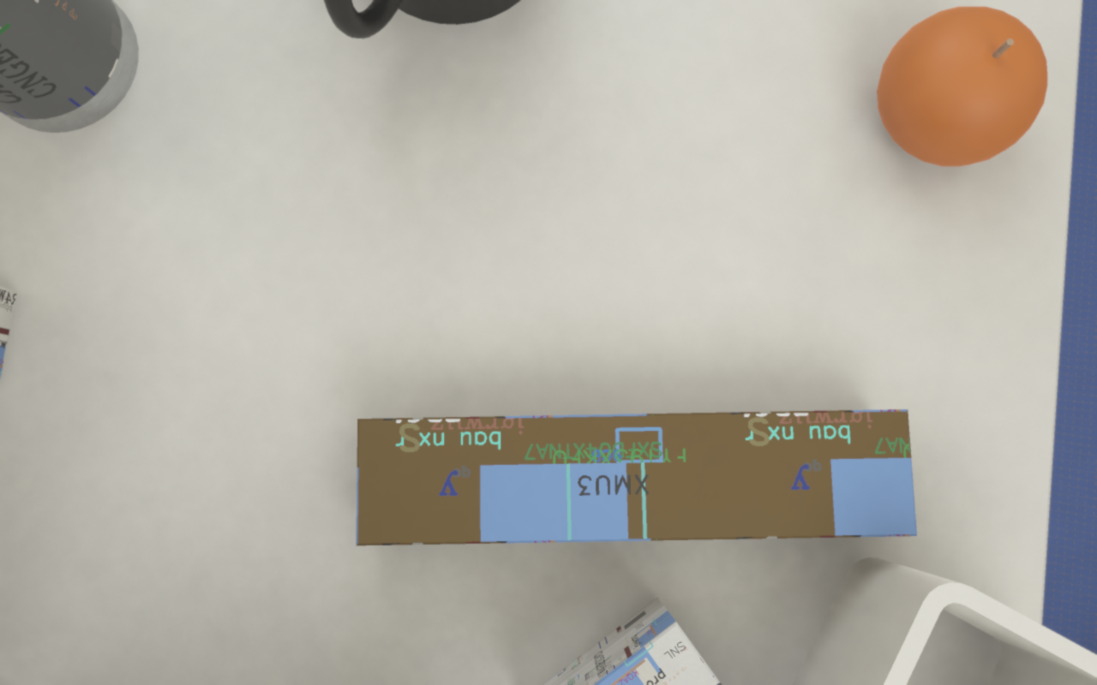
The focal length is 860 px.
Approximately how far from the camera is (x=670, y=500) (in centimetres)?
31.5

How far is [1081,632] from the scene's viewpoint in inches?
49.08

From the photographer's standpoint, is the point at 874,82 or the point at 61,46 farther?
the point at 874,82

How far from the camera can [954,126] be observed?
325mm

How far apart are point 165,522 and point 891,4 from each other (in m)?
0.379

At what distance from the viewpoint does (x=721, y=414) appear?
319 mm

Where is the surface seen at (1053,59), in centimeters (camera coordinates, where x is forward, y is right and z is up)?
(37.6, 22.0, 12.3)

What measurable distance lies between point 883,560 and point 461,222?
0.718ft

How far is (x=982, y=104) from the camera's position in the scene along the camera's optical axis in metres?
0.318

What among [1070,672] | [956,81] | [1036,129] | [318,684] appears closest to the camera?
[1070,672]

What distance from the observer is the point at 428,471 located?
1.039 feet

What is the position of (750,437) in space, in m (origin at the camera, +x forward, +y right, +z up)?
(0.318, 0.074, -0.035)

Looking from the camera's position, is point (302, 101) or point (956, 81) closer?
point (956, 81)

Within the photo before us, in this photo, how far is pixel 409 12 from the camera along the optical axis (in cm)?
37.7

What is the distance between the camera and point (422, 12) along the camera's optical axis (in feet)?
1.220

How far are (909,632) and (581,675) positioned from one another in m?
0.114

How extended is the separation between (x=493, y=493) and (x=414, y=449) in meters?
0.033

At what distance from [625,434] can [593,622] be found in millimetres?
83

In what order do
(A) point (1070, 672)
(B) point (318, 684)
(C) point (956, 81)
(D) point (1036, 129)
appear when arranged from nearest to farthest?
(A) point (1070, 672)
(C) point (956, 81)
(B) point (318, 684)
(D) point (1036, 129)

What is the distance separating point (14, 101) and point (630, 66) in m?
0.250

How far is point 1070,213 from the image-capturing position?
4.363ft

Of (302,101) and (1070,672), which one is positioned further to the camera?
(302,101)

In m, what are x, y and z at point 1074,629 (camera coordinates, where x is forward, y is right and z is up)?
(1.247, 0.760, -0.416)
